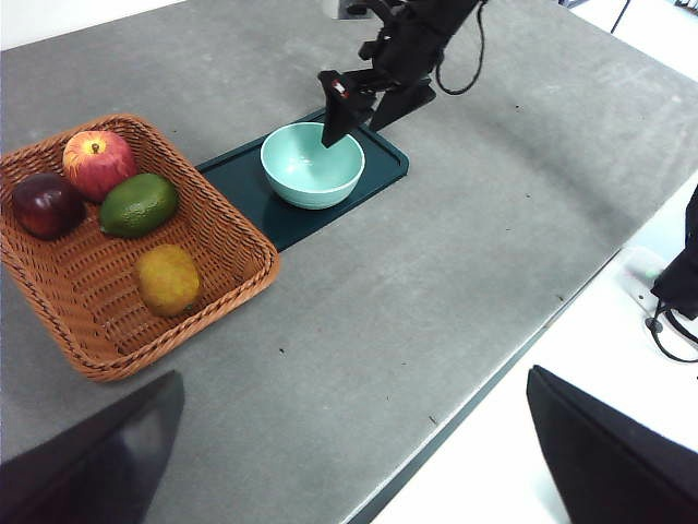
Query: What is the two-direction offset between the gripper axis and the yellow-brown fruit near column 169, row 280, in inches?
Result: To line the gripper up with the yellow-brown fruit near column 169, row 280 in its own frame, it should move 7 inches left and 4 inches down.
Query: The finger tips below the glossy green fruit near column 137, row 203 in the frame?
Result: Yes.
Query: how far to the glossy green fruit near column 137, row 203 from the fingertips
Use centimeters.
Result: About 45 centimeters straight-line.
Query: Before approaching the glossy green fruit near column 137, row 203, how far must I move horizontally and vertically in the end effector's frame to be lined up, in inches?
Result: It's 9 inches left and 2 inches down in the gripper's frame.
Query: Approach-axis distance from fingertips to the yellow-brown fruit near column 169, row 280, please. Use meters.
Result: It's 0.32 meters.
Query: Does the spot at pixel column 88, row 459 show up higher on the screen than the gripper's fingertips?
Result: No.
